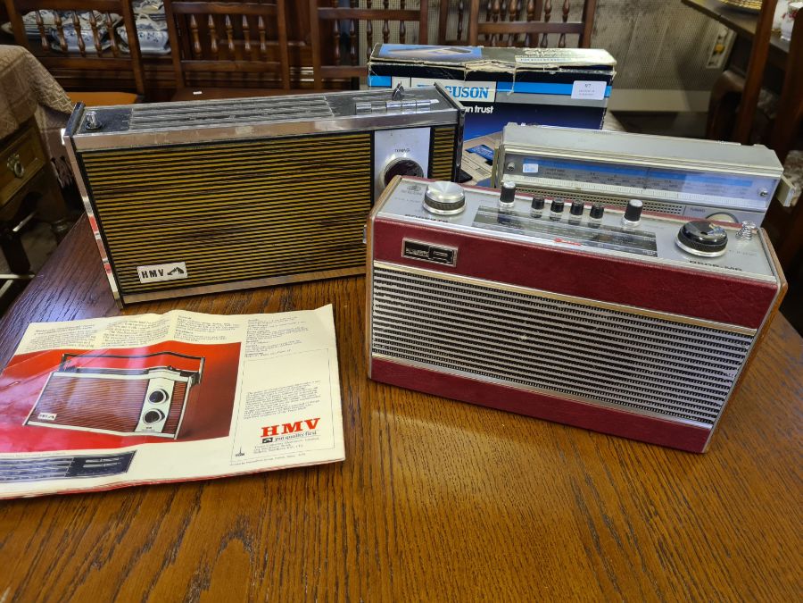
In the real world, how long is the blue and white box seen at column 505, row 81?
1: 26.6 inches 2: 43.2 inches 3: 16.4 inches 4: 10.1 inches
4

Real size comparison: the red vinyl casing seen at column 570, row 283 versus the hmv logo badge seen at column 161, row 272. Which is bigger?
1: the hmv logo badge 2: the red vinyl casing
2

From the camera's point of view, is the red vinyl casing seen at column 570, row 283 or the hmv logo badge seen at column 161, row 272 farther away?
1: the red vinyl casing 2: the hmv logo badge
2

